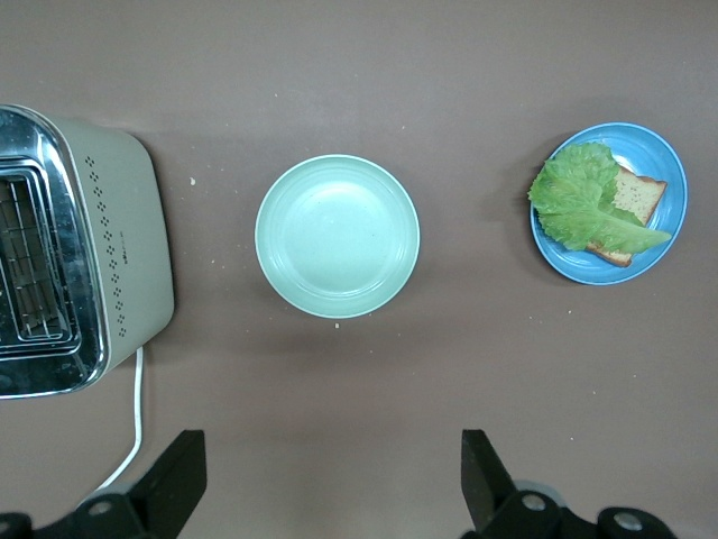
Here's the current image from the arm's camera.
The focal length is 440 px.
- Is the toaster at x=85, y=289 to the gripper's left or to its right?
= left
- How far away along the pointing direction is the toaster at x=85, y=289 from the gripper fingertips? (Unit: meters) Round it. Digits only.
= 0.21
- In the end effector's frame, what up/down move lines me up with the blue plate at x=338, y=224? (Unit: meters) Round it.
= up: 0.09
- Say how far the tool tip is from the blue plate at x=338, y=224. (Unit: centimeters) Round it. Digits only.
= 40
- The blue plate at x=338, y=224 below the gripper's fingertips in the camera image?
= no
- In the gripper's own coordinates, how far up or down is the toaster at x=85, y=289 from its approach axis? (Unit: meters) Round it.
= up: 0.03
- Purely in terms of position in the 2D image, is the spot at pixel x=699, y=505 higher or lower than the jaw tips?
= lower
